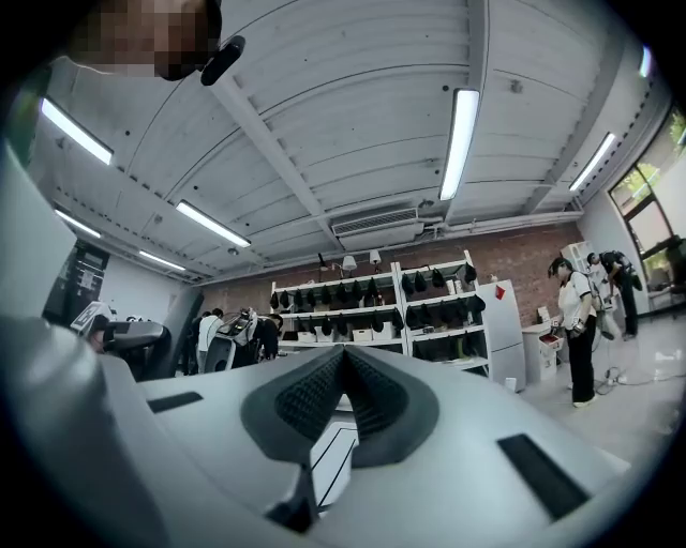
- pixel [340, 305] z distance from camera: 2.52 m
- Euclidean pixel [315, 216]–pixel [296, 258]: 1.62 m
- pixel [471, 224] z-depth: 2.25 m
- pixel [199, 275]–pixel [272, 238] distance: 3.52 m
- lens-to-pixel [199, 275] distance: 4.22 m
- pixel [272, 238] z-depth: 3.13 m
- closest between pixel [340, 168] and pixel [315, 216]: pixel [340, 168]
